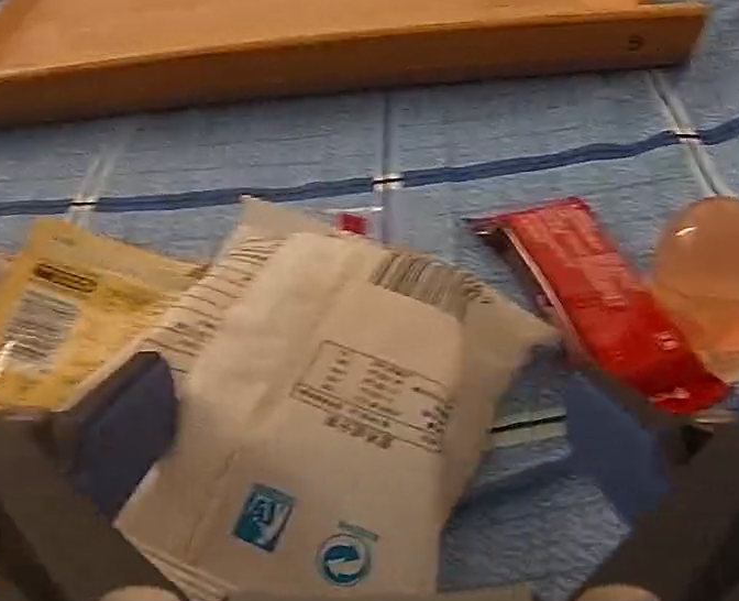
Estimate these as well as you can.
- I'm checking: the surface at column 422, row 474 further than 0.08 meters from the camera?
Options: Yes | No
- Yes
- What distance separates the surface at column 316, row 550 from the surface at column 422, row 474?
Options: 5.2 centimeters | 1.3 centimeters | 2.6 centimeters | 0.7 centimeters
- 2.6 centimeters
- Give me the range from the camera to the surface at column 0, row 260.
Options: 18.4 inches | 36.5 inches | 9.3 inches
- 9.3 inches
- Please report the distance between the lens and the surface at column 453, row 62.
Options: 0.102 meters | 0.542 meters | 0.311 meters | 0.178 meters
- 0.311 meters
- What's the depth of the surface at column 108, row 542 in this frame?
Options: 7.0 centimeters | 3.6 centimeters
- 7.0 centimeters
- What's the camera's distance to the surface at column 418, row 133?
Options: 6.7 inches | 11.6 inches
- 11.6 inches
